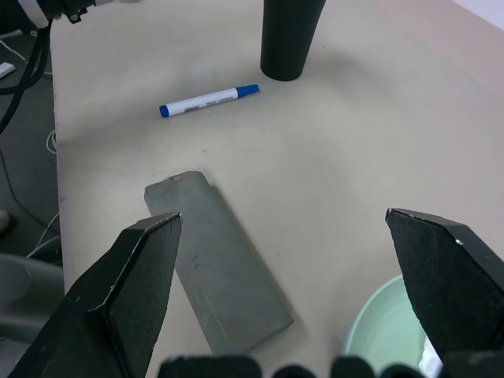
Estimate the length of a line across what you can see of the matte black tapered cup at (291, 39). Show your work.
Physical size ≈ 5.9 cm
Endpoints: (262, 38), (311, 41)
Size in pixels = √((311 − 262)² + (41 − 38)²) = 49 px
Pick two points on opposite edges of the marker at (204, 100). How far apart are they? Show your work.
Physical size ≈ 12.0 cm
Endpoints: (160, 112), (258, 87)
Size in pixels = √((258 − 160)² + (112 − 87)²) = 101 px
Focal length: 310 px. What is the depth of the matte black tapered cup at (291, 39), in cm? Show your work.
Depth = focal length × physical size ÷ size in pixels = 310 × 5.9 ÷ 49 = 37.3 cm
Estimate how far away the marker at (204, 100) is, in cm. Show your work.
Depth = focal length × physical size ÷ size in pixels = 310 × 12.0 ÷ 101 = 36.8 cm
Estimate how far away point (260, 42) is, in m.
0.441
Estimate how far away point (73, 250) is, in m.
0.255
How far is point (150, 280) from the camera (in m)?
0.076
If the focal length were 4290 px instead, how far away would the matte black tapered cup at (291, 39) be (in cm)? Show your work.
Depth = focal length × physical size ÷ size in pixels = 4290 × 5.9 ÷ 49 = 516.6 cm
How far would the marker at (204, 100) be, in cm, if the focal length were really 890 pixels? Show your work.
Depth = focal length × physical size ÷ size in pixels = 890 × 12.0 ÷ 101 = 105.7 cm
